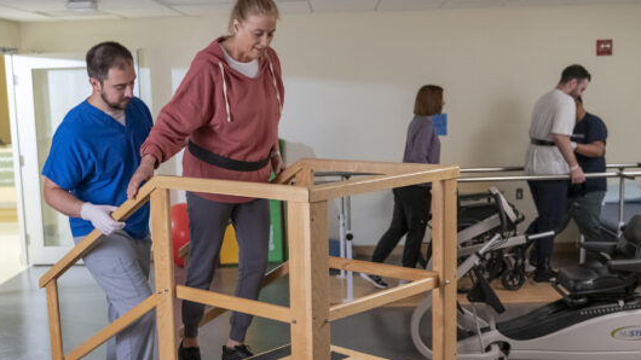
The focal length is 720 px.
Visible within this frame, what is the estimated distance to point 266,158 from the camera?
2.88 m

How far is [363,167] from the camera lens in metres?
2.60

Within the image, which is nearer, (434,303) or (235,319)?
(434,303)

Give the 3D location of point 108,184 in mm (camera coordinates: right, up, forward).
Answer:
(-853, -17, 2905)

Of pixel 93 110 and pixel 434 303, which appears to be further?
pixel 93 110

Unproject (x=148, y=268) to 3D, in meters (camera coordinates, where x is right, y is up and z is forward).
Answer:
(-0.74, -0.38, 3.10)

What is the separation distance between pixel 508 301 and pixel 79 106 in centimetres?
345

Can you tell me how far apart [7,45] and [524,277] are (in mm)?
5059

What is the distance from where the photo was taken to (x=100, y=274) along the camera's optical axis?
2809 millimetres

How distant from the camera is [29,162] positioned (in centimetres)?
685

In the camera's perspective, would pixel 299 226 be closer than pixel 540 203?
Yes

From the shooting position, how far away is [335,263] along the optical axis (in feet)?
8.75

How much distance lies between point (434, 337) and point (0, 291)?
4.77 m

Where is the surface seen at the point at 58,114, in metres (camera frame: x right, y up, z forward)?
(-2.49, 0.63, 6.89)

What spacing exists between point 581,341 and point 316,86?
3790mm

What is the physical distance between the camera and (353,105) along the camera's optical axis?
690 centimetres

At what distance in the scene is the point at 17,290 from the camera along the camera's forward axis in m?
6.03

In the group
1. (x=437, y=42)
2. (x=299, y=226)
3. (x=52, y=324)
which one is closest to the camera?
(x=299, y=226)

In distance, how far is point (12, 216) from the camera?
978 centimetres

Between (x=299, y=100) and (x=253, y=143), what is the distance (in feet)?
13.8

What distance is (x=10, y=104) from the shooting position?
679cm

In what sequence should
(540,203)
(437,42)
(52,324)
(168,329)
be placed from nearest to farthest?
(168,329), (52,324), (540,203), (437,42)

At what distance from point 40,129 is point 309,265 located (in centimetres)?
573
